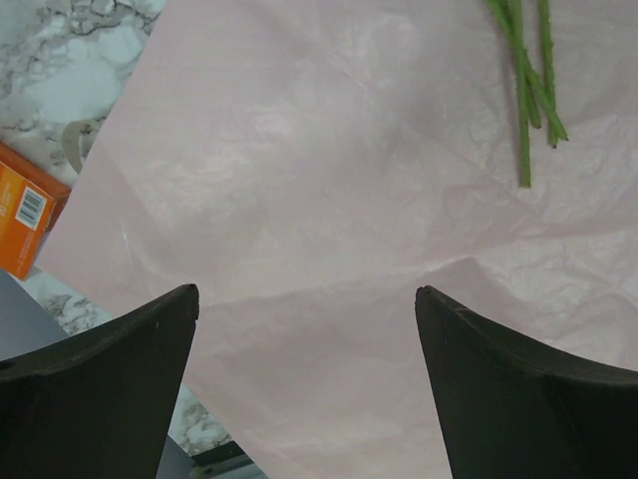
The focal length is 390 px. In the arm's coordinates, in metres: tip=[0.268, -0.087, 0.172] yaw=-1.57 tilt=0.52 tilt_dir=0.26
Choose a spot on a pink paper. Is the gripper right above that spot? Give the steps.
Pink paper: at (304, 159)
Spot straight below the gripper: (343, 193)
Offset right in the picture ≈ -0.029 m
Offset up in the picture ≈ 0.025 m
Picture right, in the arm's axes = (cos(yaw), sin(yaw)) = (cos(-1.57), sin(-1.57)) = (0.001, -1.000)
Picture up, in the arm's axes = (-sin(yaw), cos(yaw)) = (1.000, 0.001)
Move = offset right * picture right + offset up * picture up = -0.029 * (0.001, -1.000) + 0.025 * (1.000, 0.001) = (0.025, 0.029) m
Goal = tip + move = (0.268, -0.087) + (0.025, 0.029) = (0.293, -0.058) m
Distance to move = sqrt(0.025^2 + 0.029^2) = 0.038 m
Lined up (within 0.02 m)? 0.038 >= 0.02, so no
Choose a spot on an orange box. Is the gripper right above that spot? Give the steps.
Orange box: at (34, 199)
Spot straight below the gripper: (343, 193)
Offset right in the picture ≈ -0.245 m
Offset up in the picture ≈ -0.007 m
Picture right, in the arm's axes = (cos(yaw), sin(yaw)) = (cos(-1.57), sin(-1.57)) = (0.001, -1.000)
Picture up, in the arm's axes = (-sin(yaw), cos(yaw)) = (1.000, 0.001)
Move = offset right * picture right + offset up * picture up = -0.245 * (0.001, -1.000) + (-0.007) * (1.000, 0.001) = (-0.007, 0.245) m
Goal = tip + move = (0.268, -0.087) + (-0.007, 0.245) = (0.261, 0.158) m
Distance to move = sqrt((-0.007)^2 + 0.245^2) = 0.245 m
Lined up (within 0.02 m)? 0.245 >= 0.02, so no
